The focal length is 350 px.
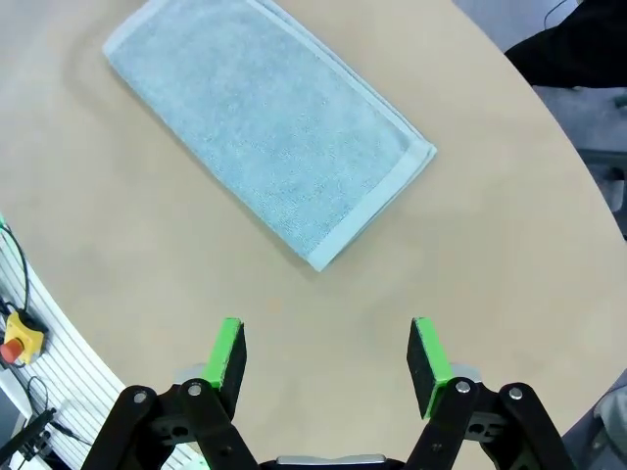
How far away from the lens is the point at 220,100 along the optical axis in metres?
0.34

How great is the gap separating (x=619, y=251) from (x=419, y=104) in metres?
0.32

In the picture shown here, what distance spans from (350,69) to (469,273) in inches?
9.57

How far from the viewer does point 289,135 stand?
0.34m

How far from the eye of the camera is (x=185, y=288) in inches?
14.32

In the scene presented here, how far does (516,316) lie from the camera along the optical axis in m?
0.35

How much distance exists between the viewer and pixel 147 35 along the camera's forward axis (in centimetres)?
32.9

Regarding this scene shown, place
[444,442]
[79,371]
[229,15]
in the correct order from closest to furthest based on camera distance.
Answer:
[444,442] → [229,15] → [79,371]

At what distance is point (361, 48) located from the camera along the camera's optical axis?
0.32 m

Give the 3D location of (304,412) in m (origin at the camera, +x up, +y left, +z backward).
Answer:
(-0.195, 0.012, -0.376)

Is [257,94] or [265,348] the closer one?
[257,94]

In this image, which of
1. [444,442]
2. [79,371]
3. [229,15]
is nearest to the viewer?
[444,442]

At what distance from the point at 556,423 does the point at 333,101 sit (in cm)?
50.6

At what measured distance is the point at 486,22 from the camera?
1103mm

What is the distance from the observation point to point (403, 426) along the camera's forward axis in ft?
1.22

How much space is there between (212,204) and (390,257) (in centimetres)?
18.8

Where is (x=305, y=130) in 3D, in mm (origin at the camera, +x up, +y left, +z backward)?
(109, 10, -336)

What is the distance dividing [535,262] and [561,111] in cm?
123.2

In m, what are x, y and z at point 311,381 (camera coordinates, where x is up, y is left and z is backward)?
(-0.153, 0.004, -0.370)

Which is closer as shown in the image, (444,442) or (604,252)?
(444,442)

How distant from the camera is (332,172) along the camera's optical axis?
1.116 ft

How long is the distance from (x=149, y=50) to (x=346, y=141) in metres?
0.25

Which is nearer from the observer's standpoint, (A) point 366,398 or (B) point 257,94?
(B) point 257,94
